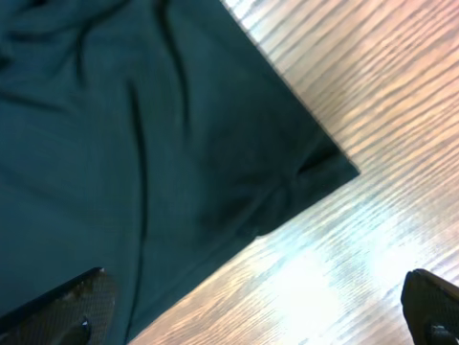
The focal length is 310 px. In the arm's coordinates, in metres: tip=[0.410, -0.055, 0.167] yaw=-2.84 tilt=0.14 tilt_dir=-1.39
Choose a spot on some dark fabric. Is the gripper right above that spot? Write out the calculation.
Dark fabric: pixel (143, 151)
Where the gripper would land: (254, 155)
Offset right in the picture ≈ -0.093 m
Offset up in the picture ≈ 0.002 m
Picture right, in the arm's axes = (cos(yaw), sin(yaw)) = (cos(-2.84), sin(-2.84)) = (-0.955, -0.297)
Picture up, in the arm's axes = (-sin(yaw), cos(yaw)) = (0.297, -0.955)
Move = offset right × picture right + offset up × picture up = -0.093 × (-0.955, -0.297) + 0.002 × (0.297, -0.955) = (0.089, 0.026) m
Target = tip + move = (0.410, -0.055) + (0.089, 0.026) = (0.499, -0.029) m
Distance to move = √(0.089² + 0.026²) = 0.093 m
Lined up (within 0.02 m)? 0.093 ≥ 0.02, so no
